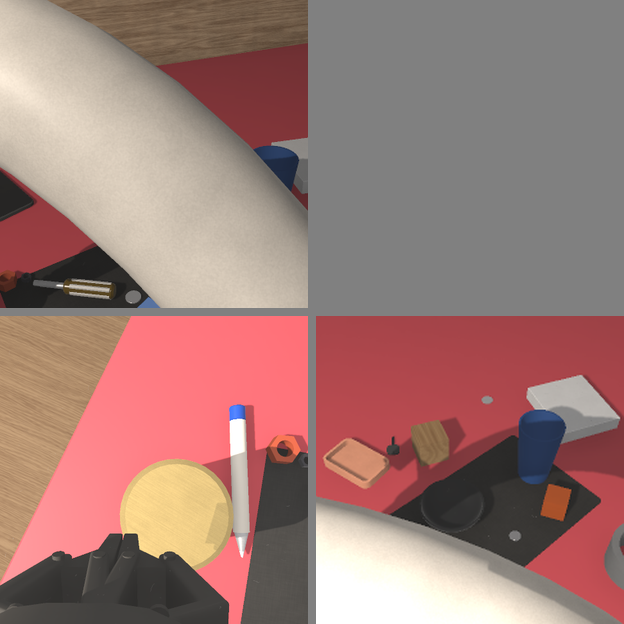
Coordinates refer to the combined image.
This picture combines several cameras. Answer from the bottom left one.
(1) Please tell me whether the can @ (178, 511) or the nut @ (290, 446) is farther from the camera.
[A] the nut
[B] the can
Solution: [A]
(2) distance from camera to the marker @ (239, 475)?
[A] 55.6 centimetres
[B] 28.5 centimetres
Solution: [B]
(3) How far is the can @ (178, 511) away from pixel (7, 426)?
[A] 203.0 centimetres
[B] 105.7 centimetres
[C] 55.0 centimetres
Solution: [B]
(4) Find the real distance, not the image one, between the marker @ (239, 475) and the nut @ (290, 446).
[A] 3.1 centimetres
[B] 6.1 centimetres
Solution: [B]
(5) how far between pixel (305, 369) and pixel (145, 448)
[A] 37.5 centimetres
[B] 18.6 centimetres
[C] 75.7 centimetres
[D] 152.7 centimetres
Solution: [B]
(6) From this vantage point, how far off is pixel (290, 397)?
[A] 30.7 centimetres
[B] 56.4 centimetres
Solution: [A]
